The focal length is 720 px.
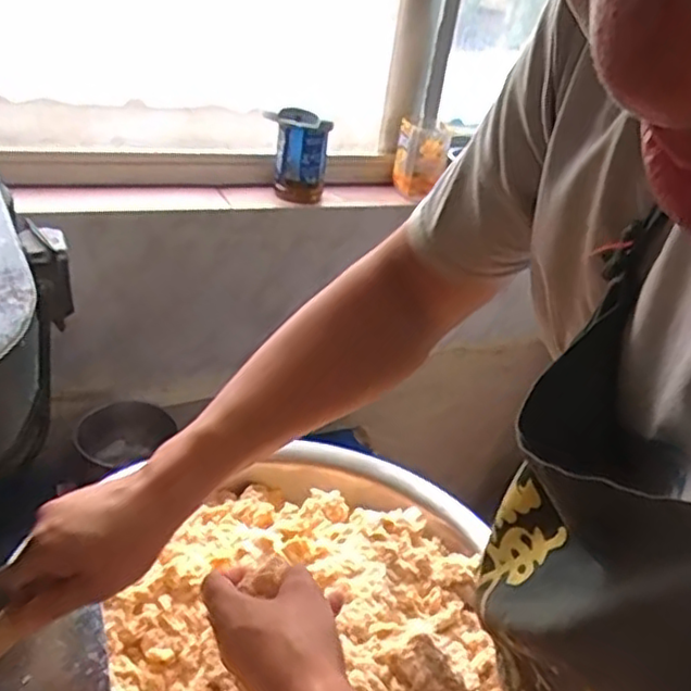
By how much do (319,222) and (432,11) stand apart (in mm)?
416

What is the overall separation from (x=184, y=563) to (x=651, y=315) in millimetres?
472

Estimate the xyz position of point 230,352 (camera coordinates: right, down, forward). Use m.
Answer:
(-0.186, 0.011, 1.170)

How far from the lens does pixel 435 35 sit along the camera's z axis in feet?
4.105

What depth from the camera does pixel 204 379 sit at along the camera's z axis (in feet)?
4.022

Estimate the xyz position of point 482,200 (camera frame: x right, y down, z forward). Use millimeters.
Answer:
(81, -85, 424)

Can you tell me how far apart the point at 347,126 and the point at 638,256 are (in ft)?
3.295

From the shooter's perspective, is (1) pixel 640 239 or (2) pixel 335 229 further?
(2) pixel 335 229

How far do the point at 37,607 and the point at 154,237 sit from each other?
2.194ft

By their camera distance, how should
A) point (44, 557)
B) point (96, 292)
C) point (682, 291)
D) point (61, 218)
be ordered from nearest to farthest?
point (682, 291) → point (44, 557) → point (61, 218) → point (96, 292)

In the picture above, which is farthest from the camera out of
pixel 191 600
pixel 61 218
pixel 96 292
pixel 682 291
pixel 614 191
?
pixel 96 292

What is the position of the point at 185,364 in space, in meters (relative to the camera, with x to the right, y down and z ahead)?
(-0.268, 0.032, 1.207)

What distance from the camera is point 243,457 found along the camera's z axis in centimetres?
49.5

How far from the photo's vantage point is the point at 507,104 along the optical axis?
1.282 ft

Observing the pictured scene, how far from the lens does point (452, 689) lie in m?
0.537

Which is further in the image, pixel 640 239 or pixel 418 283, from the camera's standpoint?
pixel 418 283

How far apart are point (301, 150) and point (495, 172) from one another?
781 mm

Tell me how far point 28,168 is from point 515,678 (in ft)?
3.165

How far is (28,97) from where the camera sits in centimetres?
114.5

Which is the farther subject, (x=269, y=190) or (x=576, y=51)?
(x=269, y=190)

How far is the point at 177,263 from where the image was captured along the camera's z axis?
1.067 meters

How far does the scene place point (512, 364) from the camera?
1.424 m

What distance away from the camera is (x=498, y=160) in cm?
40.4
